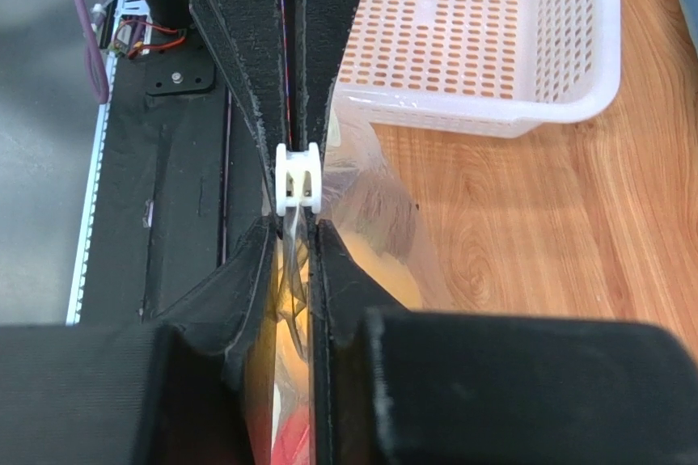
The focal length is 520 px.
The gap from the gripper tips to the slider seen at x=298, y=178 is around 3 cm.
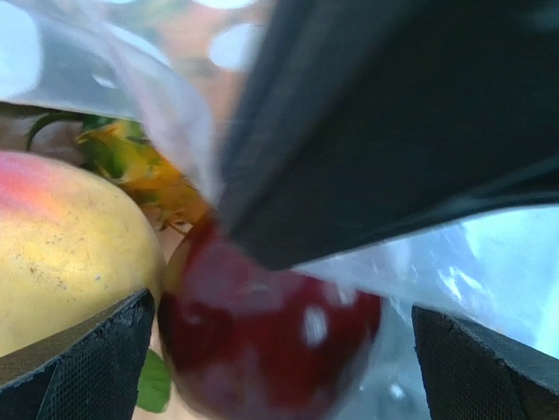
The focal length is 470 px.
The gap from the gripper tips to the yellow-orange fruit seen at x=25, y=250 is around 8 cm.
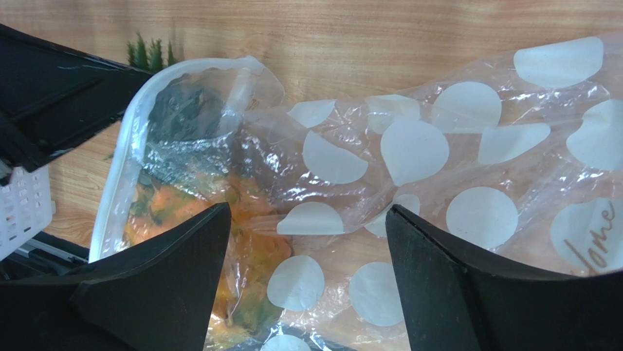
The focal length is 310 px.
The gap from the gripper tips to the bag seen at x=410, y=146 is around 7 cm.
